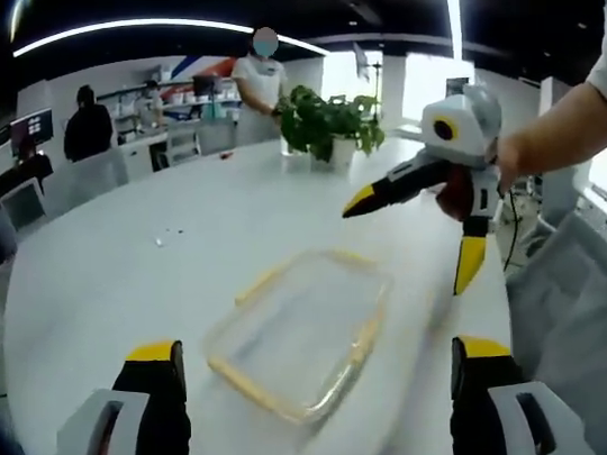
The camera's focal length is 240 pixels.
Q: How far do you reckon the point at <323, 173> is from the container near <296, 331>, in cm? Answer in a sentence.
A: The distance of the point at <323, 173> from the container near <296, 331> is about 60.2 cm.
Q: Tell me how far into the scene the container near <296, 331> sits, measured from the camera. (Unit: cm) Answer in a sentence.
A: In this image, the depth of the container near <296, 331> is roughly 24.9 cm.
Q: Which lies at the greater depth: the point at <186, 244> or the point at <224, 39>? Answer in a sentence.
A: Of the point at <186, 244> and the point at <224, 39>, the more distant from the viewpoint is the point at <224, 39>.
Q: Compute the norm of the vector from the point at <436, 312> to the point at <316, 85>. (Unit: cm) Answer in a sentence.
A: Going straight from the point at <436, 312> to the point at <316, 85> covers 644.1 cm.
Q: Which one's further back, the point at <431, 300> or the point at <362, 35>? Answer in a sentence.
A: Of the pair the point at <431, 300> and the point at <362, 35>, the one farther out is the point at <362, 35>.
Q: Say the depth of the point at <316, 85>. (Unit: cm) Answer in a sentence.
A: The point at <316, 85> appears at a camera distance of 545.2 cm.
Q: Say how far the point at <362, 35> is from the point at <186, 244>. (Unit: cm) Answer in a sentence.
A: The point at <186, 244> lies at a distance from the point at <362, 35> of about 582.3 cm.
